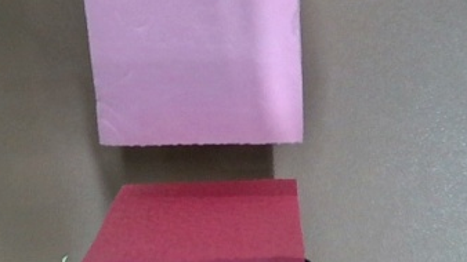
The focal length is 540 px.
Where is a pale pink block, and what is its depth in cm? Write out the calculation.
Position in the image: (195, 21)
Edge pixels: (90, 42), (298, 29)
Span in the image = sqrt((298 - 90)^2 + (42 - 29)^2) = 208 px
Physical span: about 5.9 cm
Distance from the camera = focal length * physical span / span in the image = 540 * 5.9 / 208 = 15.3 cm
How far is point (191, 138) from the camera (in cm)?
15.4
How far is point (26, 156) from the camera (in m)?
0.226
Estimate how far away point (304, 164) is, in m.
0.212
